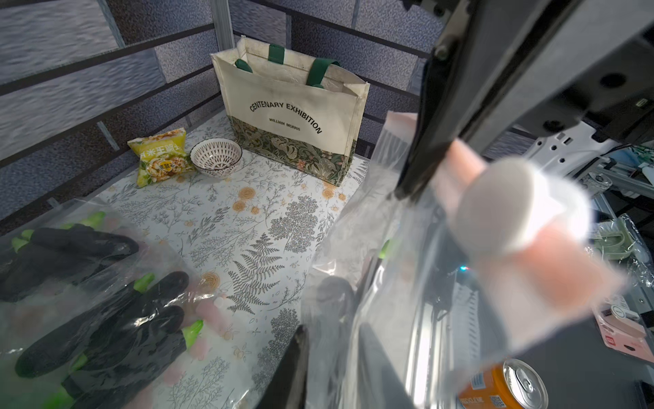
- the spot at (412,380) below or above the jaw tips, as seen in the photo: Below.
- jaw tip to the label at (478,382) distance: 36.7 cm.
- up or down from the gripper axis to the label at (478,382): Down.
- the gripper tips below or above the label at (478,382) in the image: Above.
